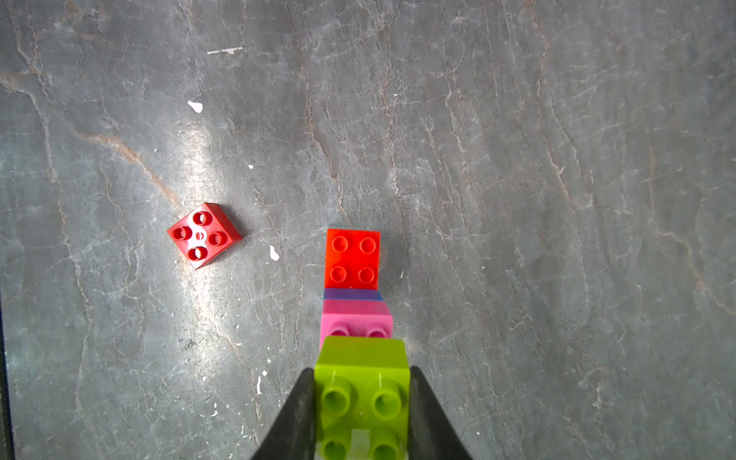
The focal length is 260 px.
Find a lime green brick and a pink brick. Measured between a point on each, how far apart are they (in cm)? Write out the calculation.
Lime green brick: at (361, 369), depth ≈ 8.3 cm
Pink brick: at (354, 318), depth ≈ 11.1 cm
Difference in the image plane ≈ 0.7 cm
Depth difference = 11.1 - 8.3 = 2.8 cm
Distance = sqrt(difference in the image plane^2 + depth difference^2) = sqrt(0.7^2 + 2.8^2) = 2.9 cm
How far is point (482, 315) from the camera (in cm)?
22.4
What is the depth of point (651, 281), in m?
0.24
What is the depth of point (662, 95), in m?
0.23
